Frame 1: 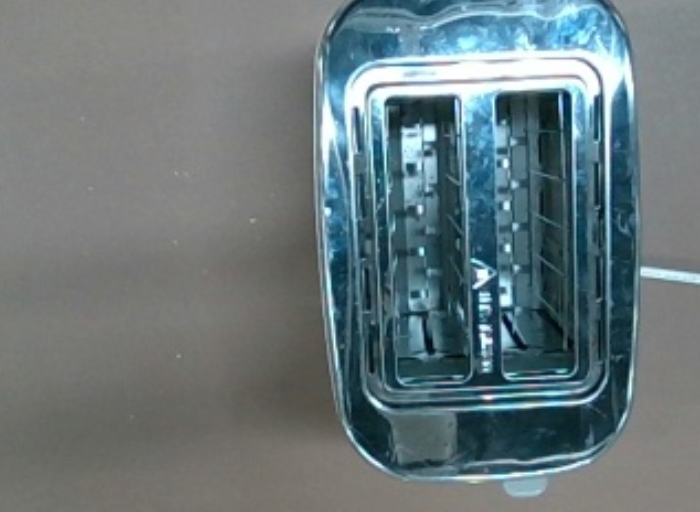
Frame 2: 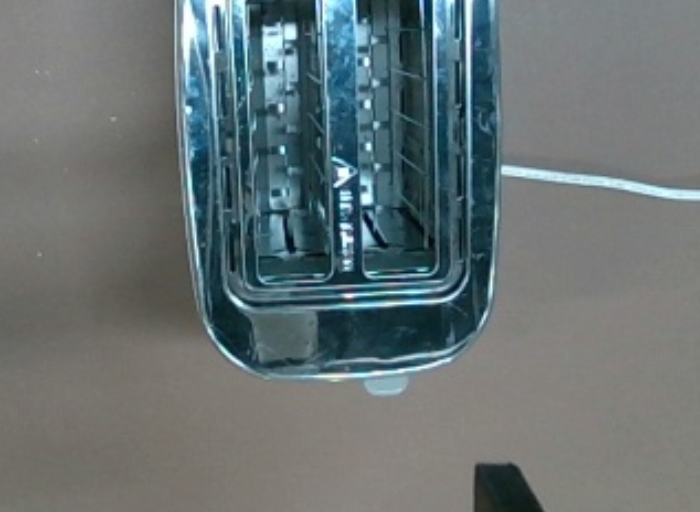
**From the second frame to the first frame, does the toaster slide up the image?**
no

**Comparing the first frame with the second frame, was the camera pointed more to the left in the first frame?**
yes

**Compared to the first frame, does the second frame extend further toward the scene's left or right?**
right

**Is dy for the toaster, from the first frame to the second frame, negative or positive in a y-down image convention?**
negative

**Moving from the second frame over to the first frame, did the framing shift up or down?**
up

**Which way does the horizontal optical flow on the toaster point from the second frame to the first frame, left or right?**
right

